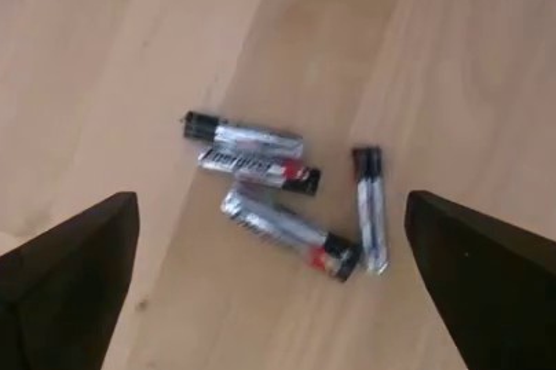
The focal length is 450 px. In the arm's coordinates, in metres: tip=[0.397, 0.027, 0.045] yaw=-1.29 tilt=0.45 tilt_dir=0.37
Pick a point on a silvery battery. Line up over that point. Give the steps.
Silvery battery: at (329, 253)
Where the gripper would land: (276, 204)
Offset right in the picture ~ 0.018 m
Offset up in the picture ~ -0.017 m
Picture right, in the arm's axes = (cos(yaw), sin(yaw)) = (cos(-1.29), sin(-1.29)) = (0.277, -0.961)
Picture up, in the arm's axes = (-sin(yaw), cos(yaw)) = (0.961, 0.277)
Move = offset right * picture right + offset up * picture up = 0.018 * (0.277, -0.961) + (-0.017) * (0.961, 0.277) = (-0.011, -0.022) m
New position = tip + move = (0.397, 0.027) + (-0.011, -0.022) = (0.386, 0.005) m
Length of the move = sqrt((-0.011)**2 + (-0.022)**2) = 0.025 m
Lined up to begin with (within 0.02 m)? 0.025 >= 0.02, so no
